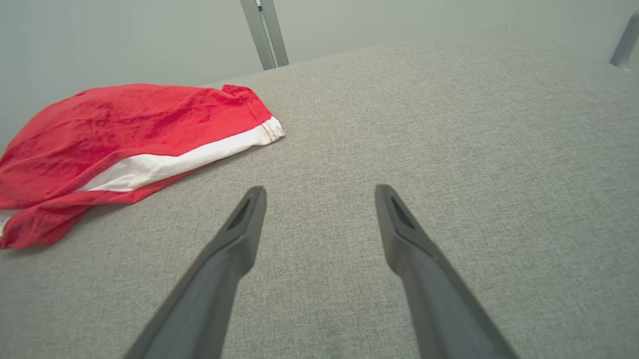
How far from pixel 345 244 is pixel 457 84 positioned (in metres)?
0.235

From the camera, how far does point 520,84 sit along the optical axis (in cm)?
29.5

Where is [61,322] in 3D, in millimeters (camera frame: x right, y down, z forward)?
(-200, 111, 199)

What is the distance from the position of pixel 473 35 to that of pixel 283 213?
0.409 m

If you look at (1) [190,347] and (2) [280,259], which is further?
(2) [280,259]

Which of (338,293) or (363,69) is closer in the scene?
(338,293)

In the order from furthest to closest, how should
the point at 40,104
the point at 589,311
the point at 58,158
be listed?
the point at 40,104, the point at 58,158, the point at 589,311

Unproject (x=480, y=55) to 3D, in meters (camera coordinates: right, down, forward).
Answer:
(0.213, -0.164, 0.359)

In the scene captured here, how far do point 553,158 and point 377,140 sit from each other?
0.142 m

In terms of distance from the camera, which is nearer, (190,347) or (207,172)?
(190,347)

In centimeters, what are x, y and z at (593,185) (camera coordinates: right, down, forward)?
(20.4, 0.4, 20.3)

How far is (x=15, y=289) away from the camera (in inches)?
8.78

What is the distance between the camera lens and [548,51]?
344mm

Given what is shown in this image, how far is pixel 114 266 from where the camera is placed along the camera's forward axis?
221mm

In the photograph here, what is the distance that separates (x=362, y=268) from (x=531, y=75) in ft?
0.977

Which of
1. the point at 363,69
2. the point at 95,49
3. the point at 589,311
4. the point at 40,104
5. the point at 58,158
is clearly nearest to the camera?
the point at 589,311

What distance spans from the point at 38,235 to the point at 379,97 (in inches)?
14.40

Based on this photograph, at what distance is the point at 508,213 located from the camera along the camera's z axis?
20.0 centimetres

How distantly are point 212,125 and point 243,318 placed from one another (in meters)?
0.211

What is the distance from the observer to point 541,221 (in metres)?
0.193

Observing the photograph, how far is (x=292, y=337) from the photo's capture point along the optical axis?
174 millimetres

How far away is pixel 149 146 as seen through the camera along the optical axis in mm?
282

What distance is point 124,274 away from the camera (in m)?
0.215
